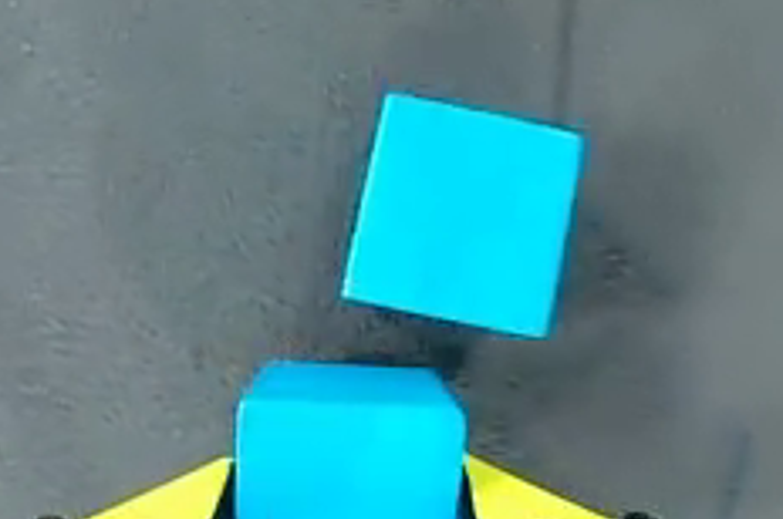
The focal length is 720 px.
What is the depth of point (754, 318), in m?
0.125
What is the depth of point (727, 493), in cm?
12.2
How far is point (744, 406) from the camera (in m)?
0.123
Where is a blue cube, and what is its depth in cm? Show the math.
Position in the image: (464, 217)
Edges: (361, 193), (566, 237)
Size in pixels = √((566 - 361)² + (237 - 193)²) = 210 px
True size ≈ 2.9 cm
Distance = focal length · true size / size in pixels = 720 · 2.9 / 210 = 9.9 cm
